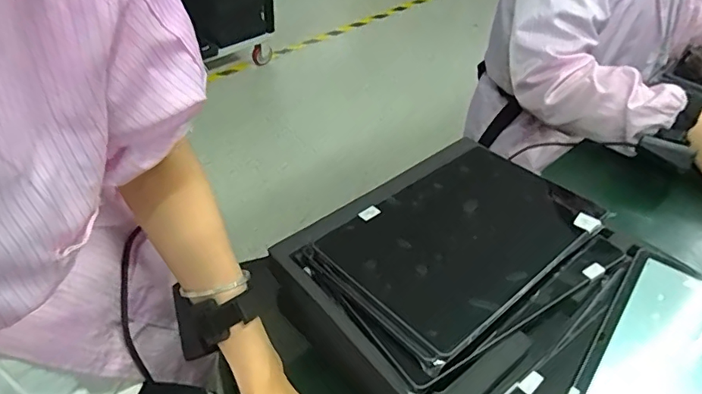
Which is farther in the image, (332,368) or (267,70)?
(267,70)

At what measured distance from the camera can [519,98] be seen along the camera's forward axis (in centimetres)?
81.5

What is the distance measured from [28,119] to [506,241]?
1.291 feet

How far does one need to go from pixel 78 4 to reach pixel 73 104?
47 mm

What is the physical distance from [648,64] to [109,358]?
96.7 centimetres

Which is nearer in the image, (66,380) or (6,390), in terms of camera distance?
(6,390)

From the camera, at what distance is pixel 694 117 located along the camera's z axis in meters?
0.716

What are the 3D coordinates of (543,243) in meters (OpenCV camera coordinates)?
(0.178, 0.043, 0.470)

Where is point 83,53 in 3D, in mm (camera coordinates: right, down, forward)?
(-120, -64, 227)

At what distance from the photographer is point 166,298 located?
0.477m

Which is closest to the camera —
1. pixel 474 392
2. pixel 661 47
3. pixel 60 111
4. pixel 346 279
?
pixel 60 111

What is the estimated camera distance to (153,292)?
1.504 feet

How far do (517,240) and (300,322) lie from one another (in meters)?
0.234

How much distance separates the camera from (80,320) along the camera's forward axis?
36.5 cm

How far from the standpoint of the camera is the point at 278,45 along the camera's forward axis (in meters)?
2.394

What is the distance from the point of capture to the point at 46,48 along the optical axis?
0.741ft

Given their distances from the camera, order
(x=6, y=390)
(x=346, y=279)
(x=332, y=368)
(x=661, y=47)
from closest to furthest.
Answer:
(x=6, y=390) < (x=346, y=279) < (x=332, y=368) < (x=661, y=47)

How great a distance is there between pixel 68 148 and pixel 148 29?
0.267 feet

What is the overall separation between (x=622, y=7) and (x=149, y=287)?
2.685 feet

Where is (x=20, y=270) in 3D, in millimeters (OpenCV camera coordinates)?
(-154, 34, 236)

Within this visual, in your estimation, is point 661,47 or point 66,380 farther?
point 661,47

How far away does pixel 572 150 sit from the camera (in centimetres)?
86.8

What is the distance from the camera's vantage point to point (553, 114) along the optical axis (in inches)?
30.17
